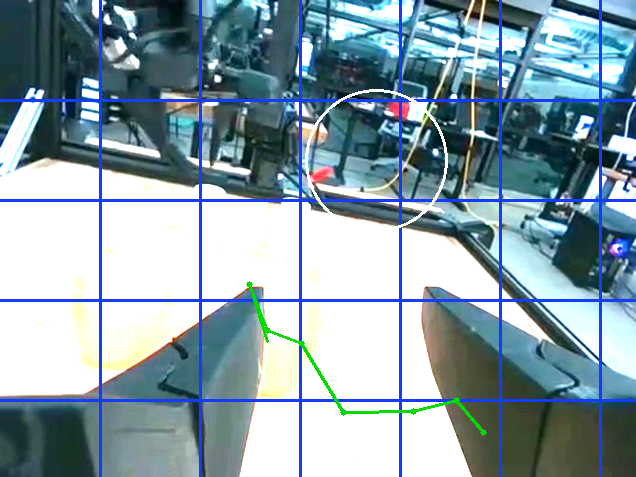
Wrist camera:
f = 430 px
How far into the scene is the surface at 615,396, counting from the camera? ~0.06 m
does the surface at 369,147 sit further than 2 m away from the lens yep
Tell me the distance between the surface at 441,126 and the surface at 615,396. ~3.68 m
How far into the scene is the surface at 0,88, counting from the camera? ~0.68 m
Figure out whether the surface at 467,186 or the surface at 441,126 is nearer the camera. the surface at 441,126
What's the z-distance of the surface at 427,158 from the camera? ~3.65 m
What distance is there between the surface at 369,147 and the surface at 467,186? ~1.04 m
